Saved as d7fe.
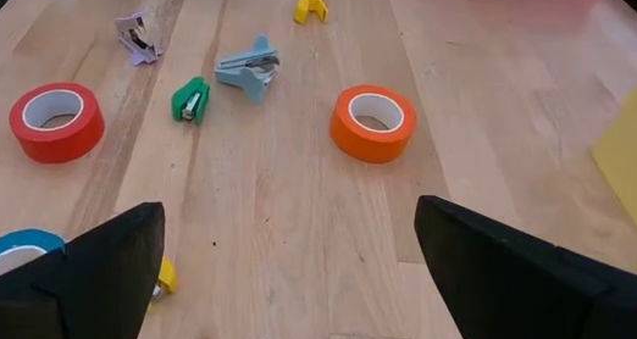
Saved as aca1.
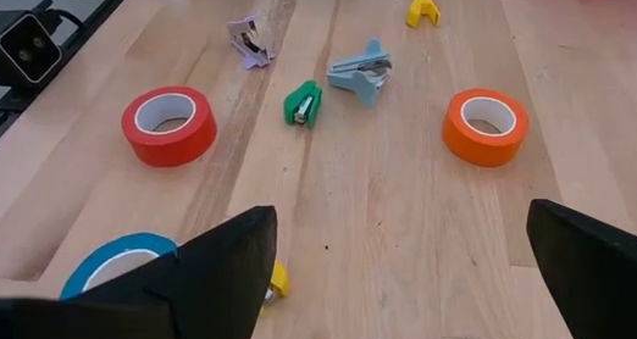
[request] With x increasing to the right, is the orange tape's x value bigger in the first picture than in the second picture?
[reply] No.
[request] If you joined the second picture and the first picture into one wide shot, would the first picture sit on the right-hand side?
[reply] Yes.
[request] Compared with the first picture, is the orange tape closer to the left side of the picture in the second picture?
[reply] No.
